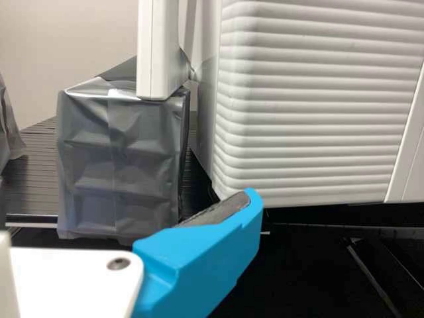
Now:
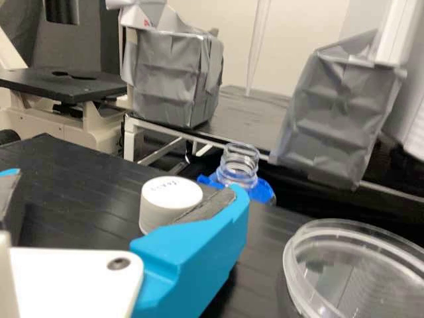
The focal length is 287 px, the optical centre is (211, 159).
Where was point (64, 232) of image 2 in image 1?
out of view
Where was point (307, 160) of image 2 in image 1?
[107, 227]
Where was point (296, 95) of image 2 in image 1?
[59, 149]
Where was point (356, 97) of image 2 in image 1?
[134, 141]
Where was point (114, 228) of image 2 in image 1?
out of view
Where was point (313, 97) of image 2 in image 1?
[82, 148]
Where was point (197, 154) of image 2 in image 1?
hidden
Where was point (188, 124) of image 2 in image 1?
out of view
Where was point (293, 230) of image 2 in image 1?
out of view
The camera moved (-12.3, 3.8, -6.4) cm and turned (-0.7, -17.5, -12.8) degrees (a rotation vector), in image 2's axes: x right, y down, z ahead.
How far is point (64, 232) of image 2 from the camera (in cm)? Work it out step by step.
Match in image 1: out of view, so can't triangulate
Depth ≈ 17.4 cm
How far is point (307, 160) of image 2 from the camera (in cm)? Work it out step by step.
Match in image 1: (107, 227)
Lens distortion: small
Without the rotation = (107, 227) rotated by (0.7, 17.5, 12.8) degrees = (187, 205)
Shift in x = 187 − 307 = -120 px
Pixels from centre = 187 − 211 = -24 px
Depth = (focal length × move right − pixels from centre × move ahead) / shift = (287 × (-12.3) − (-24) × (-6.4)) / (-120) = (-3530.1 − 153.6) / (-120) = -3683.7 / (-120) = 30.7 cm
